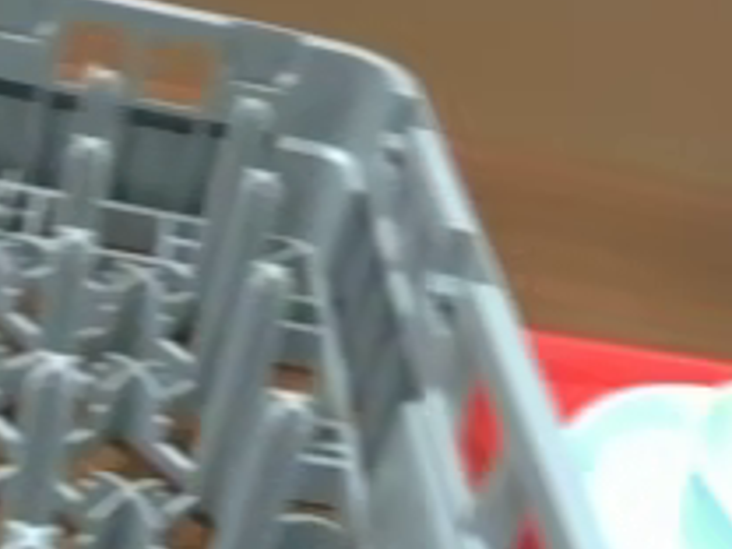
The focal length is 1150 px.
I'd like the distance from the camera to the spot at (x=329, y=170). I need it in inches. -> Approx. 17.7 inches.
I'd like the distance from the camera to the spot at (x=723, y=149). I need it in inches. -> Approx. 26.7 inches.
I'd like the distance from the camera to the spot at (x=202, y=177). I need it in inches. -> Approx. 17.8 inches.
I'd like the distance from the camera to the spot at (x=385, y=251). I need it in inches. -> Approx. 15.2 inches.
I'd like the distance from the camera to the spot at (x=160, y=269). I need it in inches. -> Approx. 16.8 inches.
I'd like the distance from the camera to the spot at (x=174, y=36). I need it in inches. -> Approx. 16.4 inches.
